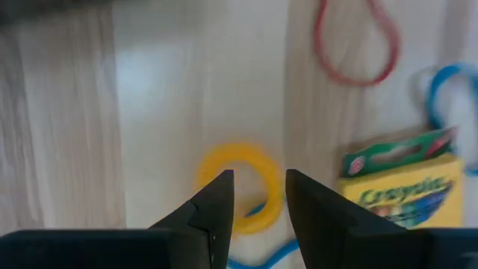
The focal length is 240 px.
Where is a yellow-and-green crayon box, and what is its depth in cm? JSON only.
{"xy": [402, 178], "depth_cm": 13.8}
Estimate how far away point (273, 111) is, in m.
0.134
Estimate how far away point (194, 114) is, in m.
0.130
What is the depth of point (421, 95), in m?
0.142
